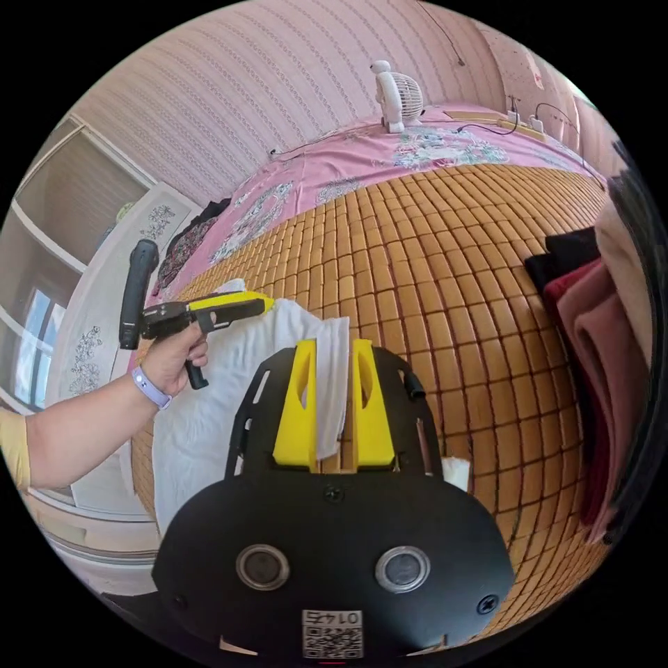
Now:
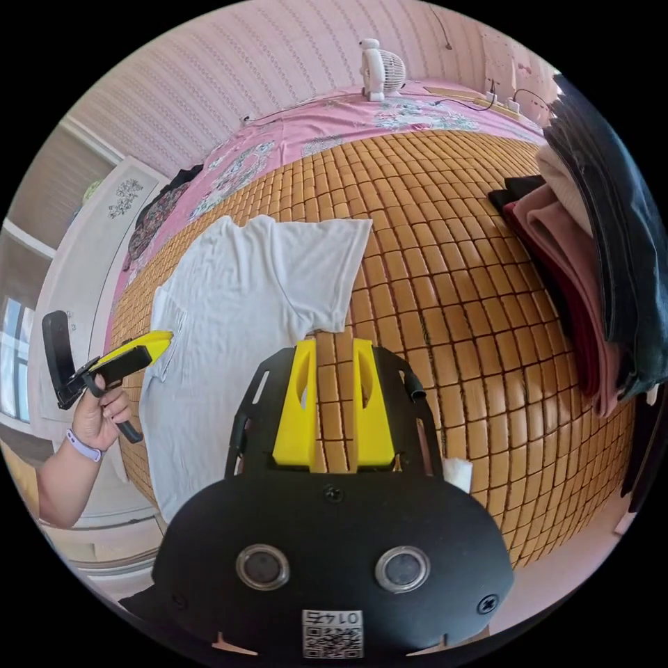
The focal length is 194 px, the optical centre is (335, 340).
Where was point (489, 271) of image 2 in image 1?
[513, 384]
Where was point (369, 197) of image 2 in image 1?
[379, 270]
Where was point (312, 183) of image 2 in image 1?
[321, 243]
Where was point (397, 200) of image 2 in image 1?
[412, 276]
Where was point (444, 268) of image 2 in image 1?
[457, 383]
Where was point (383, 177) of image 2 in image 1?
[397, 238]
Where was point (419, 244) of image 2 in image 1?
[431, 345]
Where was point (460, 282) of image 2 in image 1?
[474, 402]
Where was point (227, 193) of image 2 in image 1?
[244, 241]
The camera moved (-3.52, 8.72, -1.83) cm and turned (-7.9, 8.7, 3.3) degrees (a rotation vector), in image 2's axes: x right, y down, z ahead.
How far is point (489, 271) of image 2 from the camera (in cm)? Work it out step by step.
Same point in image 1: (513, 384)
Lens distortion: too large to triangulate
Depth by eye ≈ 16.7 cm
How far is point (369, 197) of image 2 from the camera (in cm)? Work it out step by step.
Same point in image 1: (379, 270)
Lens distortion: too large to triangulate
Depth by eye ≈ 23.4 cm
